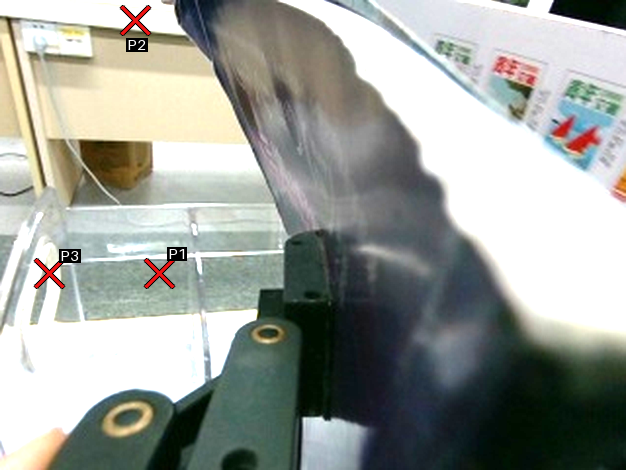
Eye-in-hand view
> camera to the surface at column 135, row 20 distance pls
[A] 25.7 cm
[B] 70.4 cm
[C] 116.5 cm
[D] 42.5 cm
[C] 116.5 cm
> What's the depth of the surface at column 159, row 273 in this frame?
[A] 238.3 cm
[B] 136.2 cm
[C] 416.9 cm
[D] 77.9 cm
[B] 136.2 cm
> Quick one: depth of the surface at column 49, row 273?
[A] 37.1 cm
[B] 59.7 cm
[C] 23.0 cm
[C] 23.0 cm
